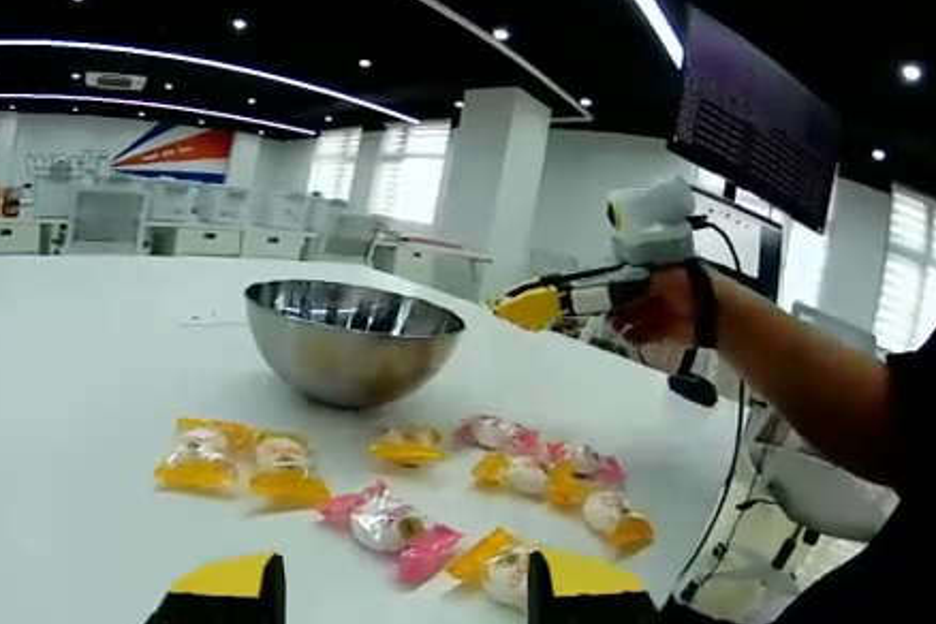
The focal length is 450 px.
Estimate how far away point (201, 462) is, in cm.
24.5
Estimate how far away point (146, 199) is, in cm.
194.9
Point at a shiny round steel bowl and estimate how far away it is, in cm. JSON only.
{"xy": [347, 345], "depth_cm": 31.7}
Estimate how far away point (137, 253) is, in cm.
203.9
